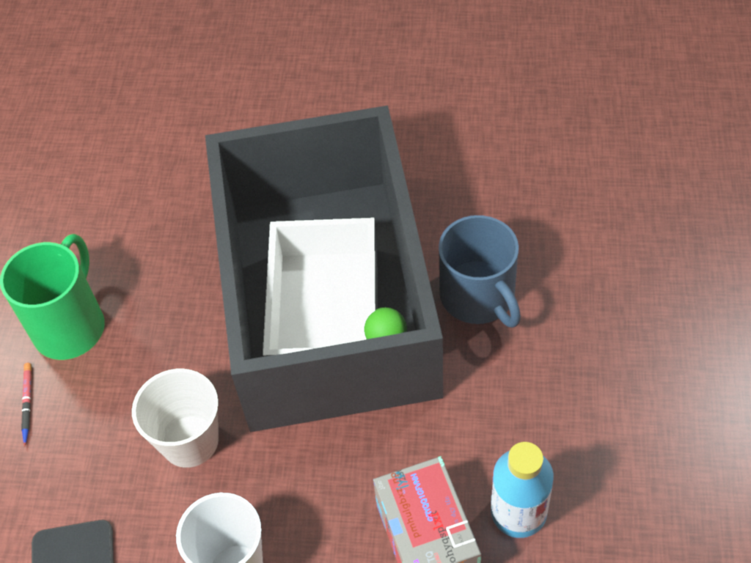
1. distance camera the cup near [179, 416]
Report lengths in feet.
3.8 ft
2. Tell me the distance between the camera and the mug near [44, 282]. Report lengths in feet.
4.0 ft
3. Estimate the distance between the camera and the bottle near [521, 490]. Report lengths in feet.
3.3 ft
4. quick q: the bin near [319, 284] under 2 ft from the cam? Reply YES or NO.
NO
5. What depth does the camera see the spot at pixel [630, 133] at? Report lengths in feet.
4.4 ft
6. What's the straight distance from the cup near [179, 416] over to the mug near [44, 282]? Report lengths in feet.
0.7 ft
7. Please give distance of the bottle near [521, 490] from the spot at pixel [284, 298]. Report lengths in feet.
1.2 ft
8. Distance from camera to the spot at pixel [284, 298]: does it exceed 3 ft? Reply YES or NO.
YES
